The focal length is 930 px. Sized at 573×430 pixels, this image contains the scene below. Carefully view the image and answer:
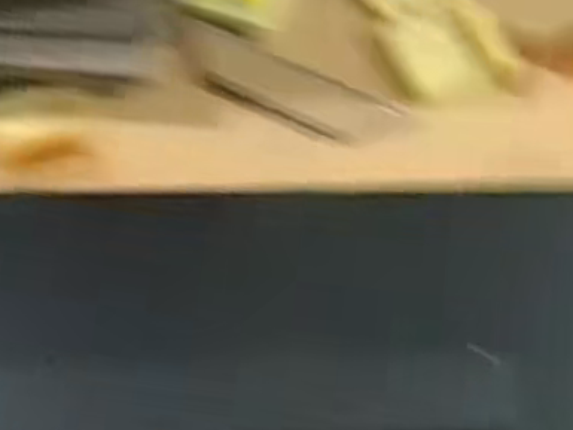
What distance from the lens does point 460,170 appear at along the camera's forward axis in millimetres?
706

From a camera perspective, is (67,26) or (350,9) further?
(350,9)

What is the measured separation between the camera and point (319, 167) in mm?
719

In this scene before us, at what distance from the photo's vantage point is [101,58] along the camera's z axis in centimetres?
67.4

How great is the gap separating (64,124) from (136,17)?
0.10 m

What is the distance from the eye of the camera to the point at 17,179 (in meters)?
0.66

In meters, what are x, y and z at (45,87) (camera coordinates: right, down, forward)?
(-0.174, -0.092, 0.661)

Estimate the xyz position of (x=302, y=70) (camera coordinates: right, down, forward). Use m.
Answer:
(0.013, -0.111, 0.717)

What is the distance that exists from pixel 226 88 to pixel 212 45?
0.04 meters

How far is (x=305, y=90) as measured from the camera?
715 millimetres

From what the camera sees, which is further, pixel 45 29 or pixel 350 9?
pixel 350 9

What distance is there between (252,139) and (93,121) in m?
0.12

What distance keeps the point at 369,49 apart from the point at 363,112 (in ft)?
0.17

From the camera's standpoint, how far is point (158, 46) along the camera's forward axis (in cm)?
69.0

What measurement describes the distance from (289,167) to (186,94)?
0.10 meters

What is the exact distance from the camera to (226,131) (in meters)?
0.71

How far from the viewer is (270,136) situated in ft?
2.34

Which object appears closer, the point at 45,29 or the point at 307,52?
the point at 45,29

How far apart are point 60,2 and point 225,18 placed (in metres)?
0.13

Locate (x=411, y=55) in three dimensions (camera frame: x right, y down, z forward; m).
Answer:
(0.096, -0.122, 0.719)

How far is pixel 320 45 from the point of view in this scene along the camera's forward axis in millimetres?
720
